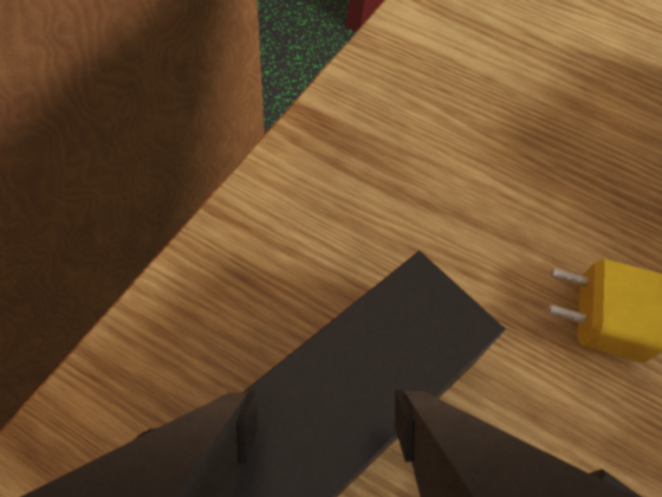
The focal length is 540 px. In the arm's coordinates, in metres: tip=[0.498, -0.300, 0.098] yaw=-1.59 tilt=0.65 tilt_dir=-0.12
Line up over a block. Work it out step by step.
Block: at (352, 393)
Spot straight below the gripper: (322, 425)
Error right in the image ≈ 0.010 m
Error up in the image ≈ 0.011 m
Image right, in the arm's axes = (cos(yaw), sin(yaw)) = (cos(-1.59), sin(-1.59)) = (-0.019, -1.000)
Image up, in the arm's axes = (-sin(yaw), cos(yaw)) = (1.000, -0.019)
Move = error right × image right + error up × image up = 0.010 × (-0.019, -1.000) + 0.011 × (1.000, -0.019) = (0.011, -0.010) m
New position = tip + move = (0.498, -0.300) + (0.011, -0.010) = (0.509, -0.310) m
Distance to move = √(0.011² + (-0.010)²) = 0.015 m
Lined up before moving (within 0.02 m)? 0.015 < 0.02, so yes
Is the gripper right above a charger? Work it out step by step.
Charger: at (620, 309)
Spot straight below the gripper: (322, 425)
Error right in the image ≈ 0.125 m
Error up in the image ≈ 0.053 m
Image right, in the arm's axes = (cos(yaw), sin(yaw)) = (cos(-1.59), sin(-1.59)) = (-0.019, -1.000)
Image up, in the arm's axes = (-sin(yaw), cos(yaw)) = (1.000, -0.019)
Move = error right × image right + error up × image up = 0.125 × (-0.019, -1.000) + 0.053 × (1.000, -0.019) = (0.051, -0.126) m
New position = tip + move = (0.498, -0.300) + (0.051, -0.126) = (0.549, -0.426) m
Distance to move = √(0.051² + (-0.126)²) = 0.136 m
Lined up (within 0.02 m)? 0.136 ≥ 0.02, so no
